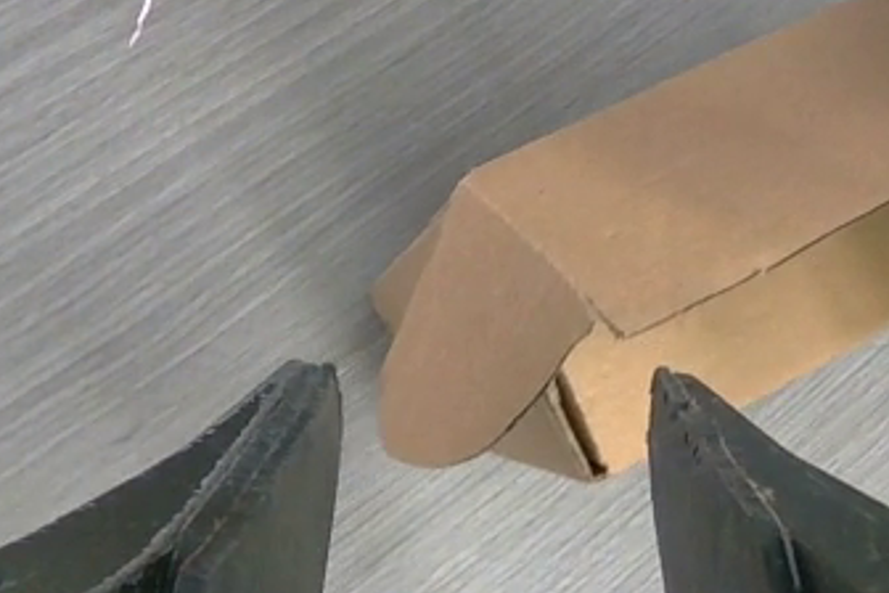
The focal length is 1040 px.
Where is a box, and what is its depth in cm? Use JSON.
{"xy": [763, 210], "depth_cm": 18.1}
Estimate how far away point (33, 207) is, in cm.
35.8
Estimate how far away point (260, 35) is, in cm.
38.5
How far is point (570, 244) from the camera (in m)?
0.18
